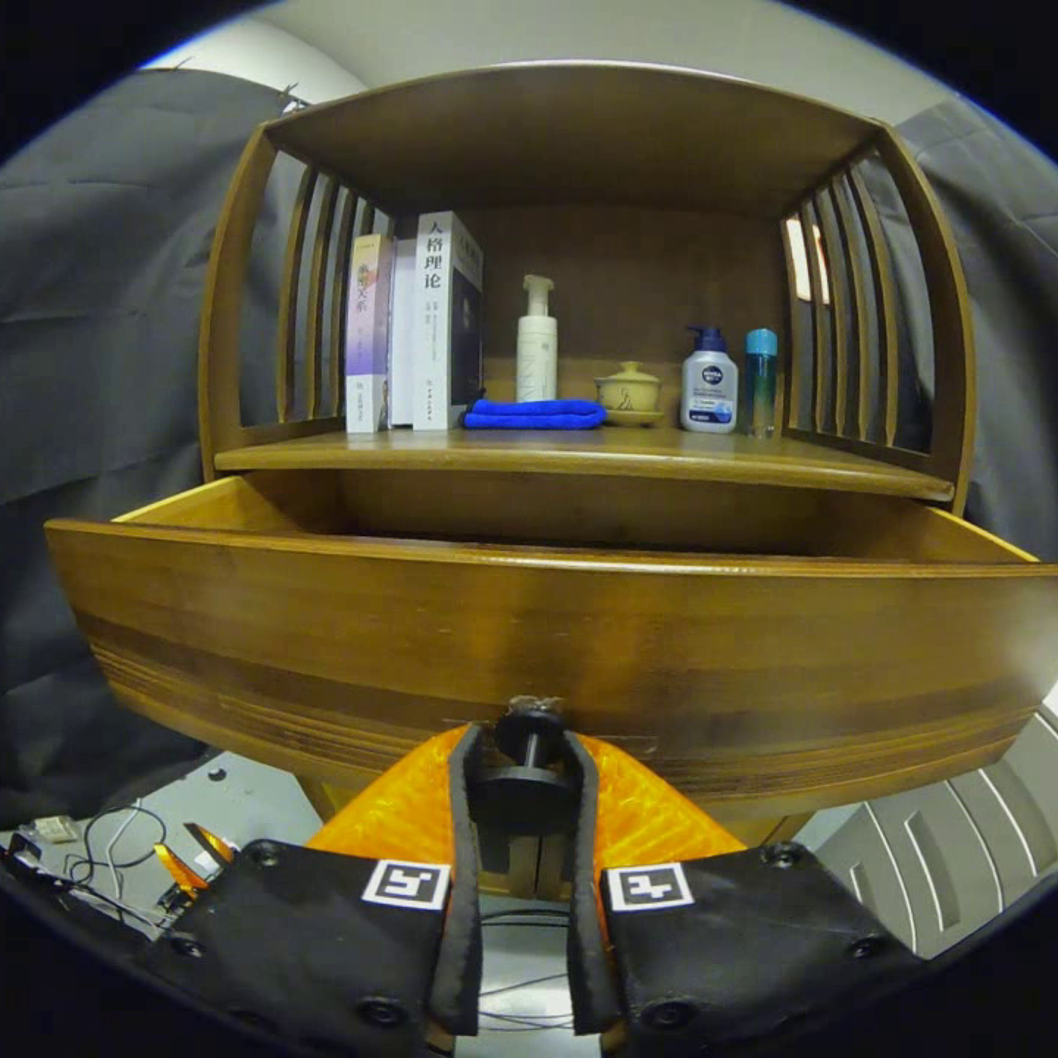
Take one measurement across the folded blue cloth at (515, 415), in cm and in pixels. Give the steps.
Actual size ≈ 13.6 cm
Edge pixels: (463, 416), (606, 414)
Size in the image = √((606 - 463)² + (416 - 414)²) = 143 px
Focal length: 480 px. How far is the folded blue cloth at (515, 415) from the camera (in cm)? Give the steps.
Distance from the camera = focal length × actual size / size in the image = 480 × 13.6 / 143 = 45.7 cm
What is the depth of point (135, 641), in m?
0.172
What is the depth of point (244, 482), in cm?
31.6
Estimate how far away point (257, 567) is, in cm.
14.3
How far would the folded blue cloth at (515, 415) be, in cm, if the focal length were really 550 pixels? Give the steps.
Distance from the camera = focal length × actual size / size in the image = 550 × 13.6 / 143 = 52.3 cm
